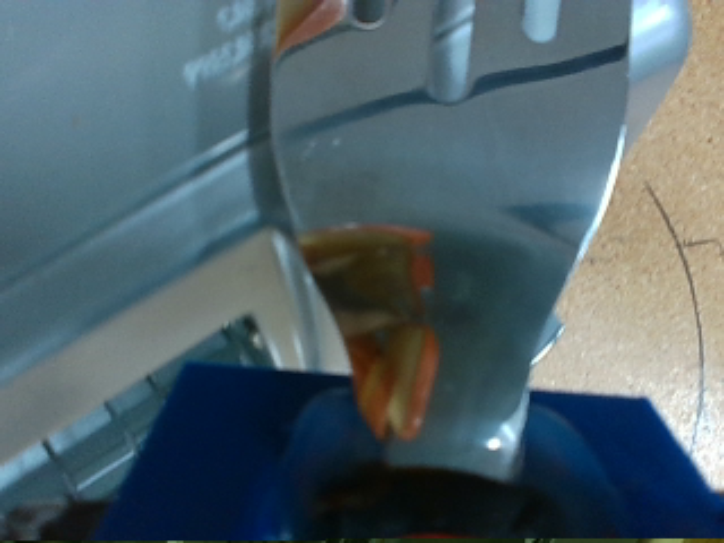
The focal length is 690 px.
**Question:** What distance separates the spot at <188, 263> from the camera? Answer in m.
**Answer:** 0.093

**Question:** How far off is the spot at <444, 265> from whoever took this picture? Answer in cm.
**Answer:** 8.1

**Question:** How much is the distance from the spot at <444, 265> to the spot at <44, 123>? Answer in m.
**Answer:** 0.053

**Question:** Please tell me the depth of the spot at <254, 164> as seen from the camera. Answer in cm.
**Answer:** 9.3

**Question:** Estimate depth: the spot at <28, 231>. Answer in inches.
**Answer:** 3.3

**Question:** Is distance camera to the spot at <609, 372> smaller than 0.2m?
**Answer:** No.

